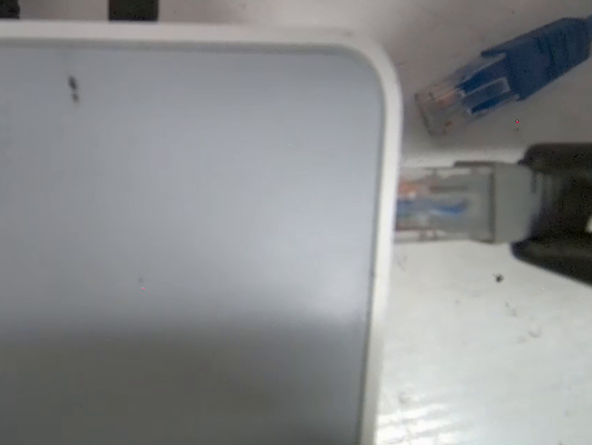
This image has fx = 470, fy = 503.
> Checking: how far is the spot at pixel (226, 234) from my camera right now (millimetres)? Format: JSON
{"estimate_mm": 71}
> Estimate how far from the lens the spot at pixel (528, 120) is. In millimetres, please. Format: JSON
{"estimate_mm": 150}
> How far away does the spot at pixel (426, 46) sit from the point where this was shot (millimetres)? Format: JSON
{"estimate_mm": 139}
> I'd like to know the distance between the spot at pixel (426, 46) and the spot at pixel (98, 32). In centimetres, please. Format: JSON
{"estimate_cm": 10.0}
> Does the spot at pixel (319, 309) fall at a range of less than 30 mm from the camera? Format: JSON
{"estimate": false}
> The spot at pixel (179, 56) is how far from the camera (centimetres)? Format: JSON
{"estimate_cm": 6.5}
